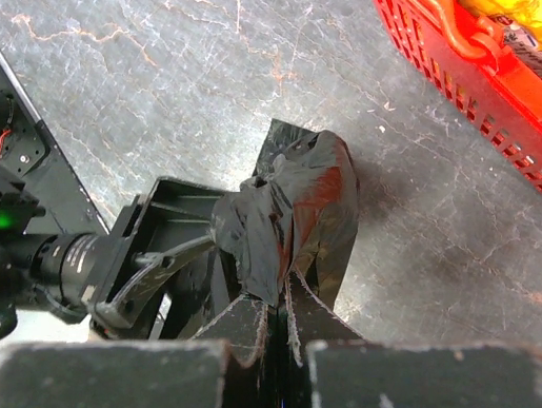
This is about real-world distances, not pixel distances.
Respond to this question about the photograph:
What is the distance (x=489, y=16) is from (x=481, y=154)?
23.1 cm

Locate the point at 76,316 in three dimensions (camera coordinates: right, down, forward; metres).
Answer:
(-0.129, 0.075, 0.273)

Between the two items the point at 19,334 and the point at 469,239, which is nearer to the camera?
the point at 469,239

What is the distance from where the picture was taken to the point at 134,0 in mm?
553

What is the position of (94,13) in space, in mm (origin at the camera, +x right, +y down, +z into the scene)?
(-240, -259, 573)

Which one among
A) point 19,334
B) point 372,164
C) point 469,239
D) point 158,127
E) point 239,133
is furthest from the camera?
point 19,334

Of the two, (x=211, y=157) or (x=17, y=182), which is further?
(x=211, y=157)

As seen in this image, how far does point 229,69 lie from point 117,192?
219 millimetres

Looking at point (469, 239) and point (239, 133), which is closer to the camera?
point (469, 239)

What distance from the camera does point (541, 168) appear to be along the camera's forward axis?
30.6 centimetres

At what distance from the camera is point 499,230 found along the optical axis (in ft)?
1.33

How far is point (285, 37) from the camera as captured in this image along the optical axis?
484 mm

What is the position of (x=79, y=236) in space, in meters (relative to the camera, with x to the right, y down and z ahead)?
(-0.132, 0.023, 0.286)

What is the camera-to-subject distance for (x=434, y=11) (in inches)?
8.04

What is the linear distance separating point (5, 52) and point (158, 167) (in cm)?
31.8

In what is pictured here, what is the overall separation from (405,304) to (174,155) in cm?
32.8

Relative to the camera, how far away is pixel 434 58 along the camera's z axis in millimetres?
322

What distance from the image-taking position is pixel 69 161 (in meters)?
0.58

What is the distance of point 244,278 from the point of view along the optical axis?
0.12m

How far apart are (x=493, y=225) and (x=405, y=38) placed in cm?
20.2

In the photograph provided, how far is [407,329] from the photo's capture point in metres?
0.43

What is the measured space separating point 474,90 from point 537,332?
0.843ft

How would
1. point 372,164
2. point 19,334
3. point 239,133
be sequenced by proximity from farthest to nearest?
point 19,334, point 239,133, point 372,164
